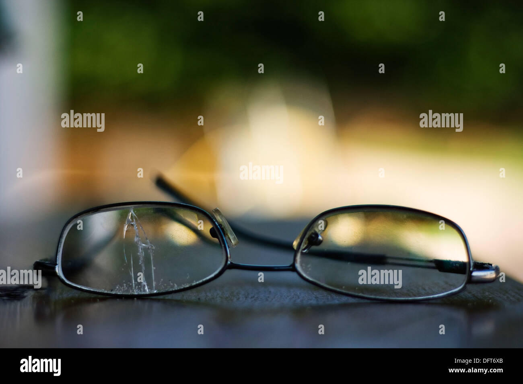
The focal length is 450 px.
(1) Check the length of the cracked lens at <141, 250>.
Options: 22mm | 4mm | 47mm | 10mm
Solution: 47mm
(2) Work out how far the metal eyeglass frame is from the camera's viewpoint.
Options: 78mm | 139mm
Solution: 139mm
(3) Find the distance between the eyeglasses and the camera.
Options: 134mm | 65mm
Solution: 134mm
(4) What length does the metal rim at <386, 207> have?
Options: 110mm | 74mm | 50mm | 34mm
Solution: 50mm
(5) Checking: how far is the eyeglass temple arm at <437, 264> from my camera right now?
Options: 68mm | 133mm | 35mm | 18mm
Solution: 133mm
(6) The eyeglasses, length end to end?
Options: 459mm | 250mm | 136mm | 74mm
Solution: 136mm
